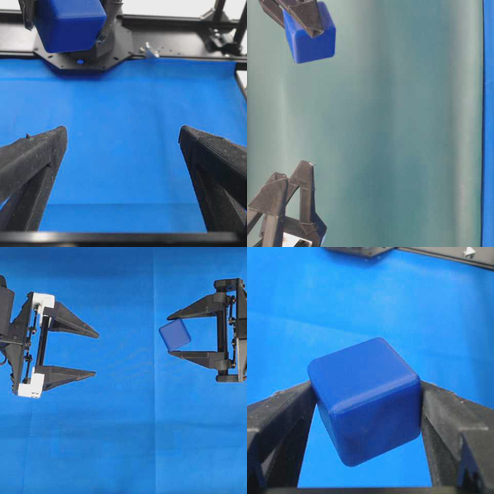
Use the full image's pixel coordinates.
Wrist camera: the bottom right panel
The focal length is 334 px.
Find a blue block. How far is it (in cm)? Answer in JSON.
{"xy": [366, 407], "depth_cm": 13.0}
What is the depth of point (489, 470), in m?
0.08
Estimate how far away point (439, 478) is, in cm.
11.7
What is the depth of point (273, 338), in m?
0.51
